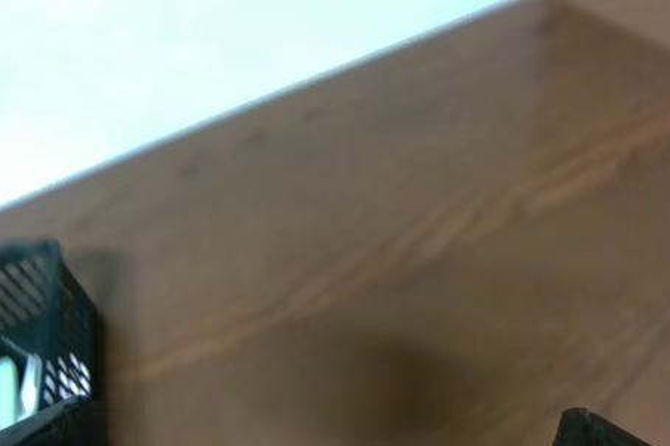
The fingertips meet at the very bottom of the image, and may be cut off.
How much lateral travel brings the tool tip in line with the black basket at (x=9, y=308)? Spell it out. Left twenty-nine centimetres
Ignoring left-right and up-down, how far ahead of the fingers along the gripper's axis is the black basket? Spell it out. Thirty centimetres
